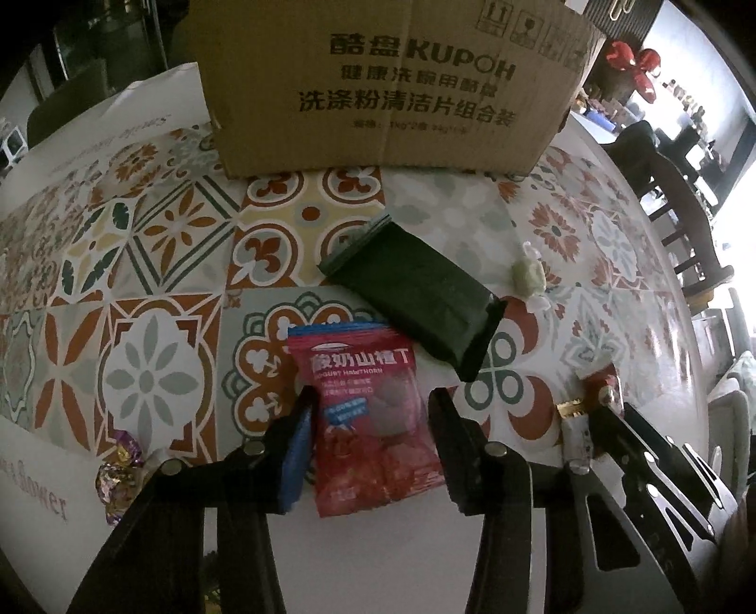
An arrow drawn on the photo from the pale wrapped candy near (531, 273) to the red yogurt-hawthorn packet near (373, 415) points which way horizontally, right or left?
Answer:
left
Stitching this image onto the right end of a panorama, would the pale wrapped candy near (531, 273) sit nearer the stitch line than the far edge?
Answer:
no
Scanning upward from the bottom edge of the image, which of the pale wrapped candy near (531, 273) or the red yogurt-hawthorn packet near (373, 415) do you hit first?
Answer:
the red yogurt-hawthorn packet
